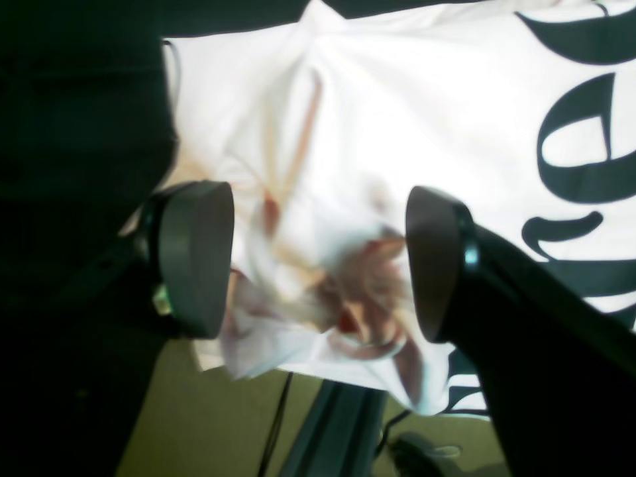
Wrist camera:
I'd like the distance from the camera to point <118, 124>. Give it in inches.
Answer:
9.5 in
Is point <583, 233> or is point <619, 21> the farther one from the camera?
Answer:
Point <583, 233>
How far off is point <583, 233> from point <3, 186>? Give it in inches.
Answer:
15.9 in
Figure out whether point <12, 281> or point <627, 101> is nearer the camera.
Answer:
Point <627, 101>
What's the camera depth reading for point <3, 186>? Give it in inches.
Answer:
11.4 in
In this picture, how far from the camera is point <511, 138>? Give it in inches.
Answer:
6.8 in
